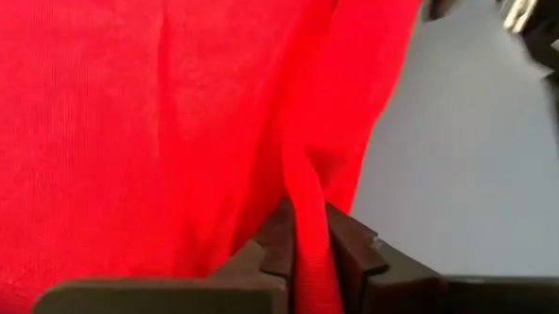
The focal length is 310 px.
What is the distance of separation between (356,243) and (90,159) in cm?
10.1

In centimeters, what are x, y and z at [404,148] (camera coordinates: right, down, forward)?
(5.9, -0.4, 14.6)

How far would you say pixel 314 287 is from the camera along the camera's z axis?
0.074 metres

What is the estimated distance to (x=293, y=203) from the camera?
0.098 metres

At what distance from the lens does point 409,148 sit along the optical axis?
14.6 cm

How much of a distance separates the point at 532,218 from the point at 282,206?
13.7 cm

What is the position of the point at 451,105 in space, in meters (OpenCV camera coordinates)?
(0.095, -0.028, 0.171)

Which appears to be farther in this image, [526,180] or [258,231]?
[526,180]

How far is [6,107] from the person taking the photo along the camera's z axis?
11.4cm

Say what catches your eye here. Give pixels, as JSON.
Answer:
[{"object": "towel", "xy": [306, 212]}]

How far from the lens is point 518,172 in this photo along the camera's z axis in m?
0.163

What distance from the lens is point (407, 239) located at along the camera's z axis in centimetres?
12.5

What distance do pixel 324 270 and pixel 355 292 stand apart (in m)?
0.013

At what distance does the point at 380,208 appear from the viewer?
0.128 m

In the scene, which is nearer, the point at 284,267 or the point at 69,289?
the point at 69,289

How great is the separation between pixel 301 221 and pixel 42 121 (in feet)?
0.347

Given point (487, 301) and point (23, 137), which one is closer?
point (487, 301)

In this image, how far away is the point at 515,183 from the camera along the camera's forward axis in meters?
0.159
